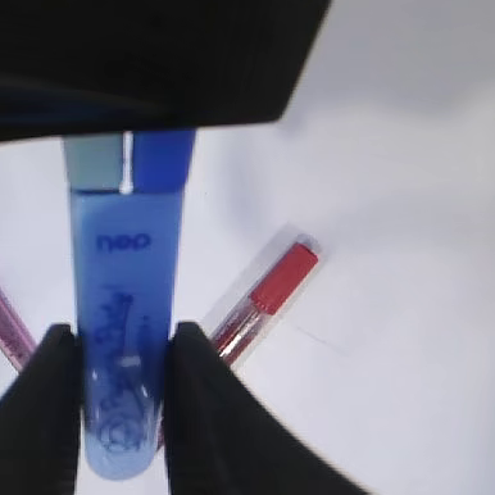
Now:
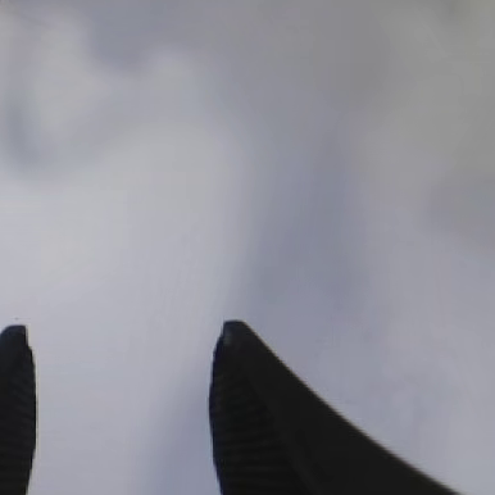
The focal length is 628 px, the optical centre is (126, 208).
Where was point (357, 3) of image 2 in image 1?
out of view
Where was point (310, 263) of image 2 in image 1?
out of view
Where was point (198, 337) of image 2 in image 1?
out of view
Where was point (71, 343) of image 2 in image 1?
out of view
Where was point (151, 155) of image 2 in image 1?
[405, 477]
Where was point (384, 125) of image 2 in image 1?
out of view
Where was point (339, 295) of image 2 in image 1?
out of view
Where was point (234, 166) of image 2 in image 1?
out of view
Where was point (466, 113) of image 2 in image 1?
out of view
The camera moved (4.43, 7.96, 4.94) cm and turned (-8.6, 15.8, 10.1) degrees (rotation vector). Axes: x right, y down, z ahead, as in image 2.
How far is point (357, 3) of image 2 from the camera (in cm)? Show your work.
Match in image 1: out of view, so can't triangulate
Depth by eye ≈ 25.1 cm
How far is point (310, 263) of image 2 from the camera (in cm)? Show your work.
Match in image 1: out of view, so can't triangulate
Depth by eye ≈ 28.0 cm
